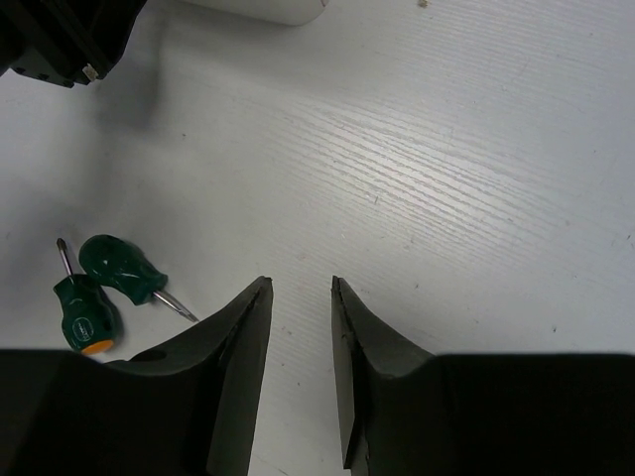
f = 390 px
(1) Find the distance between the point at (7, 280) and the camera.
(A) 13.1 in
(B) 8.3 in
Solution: A
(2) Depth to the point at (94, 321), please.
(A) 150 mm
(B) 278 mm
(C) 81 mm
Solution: B
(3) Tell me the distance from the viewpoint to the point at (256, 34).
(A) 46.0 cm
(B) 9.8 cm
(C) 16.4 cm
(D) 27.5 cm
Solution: D
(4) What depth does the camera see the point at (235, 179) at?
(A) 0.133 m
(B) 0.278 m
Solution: B
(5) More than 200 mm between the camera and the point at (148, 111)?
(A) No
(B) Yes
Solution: B
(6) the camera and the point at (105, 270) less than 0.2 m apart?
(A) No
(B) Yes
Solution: A
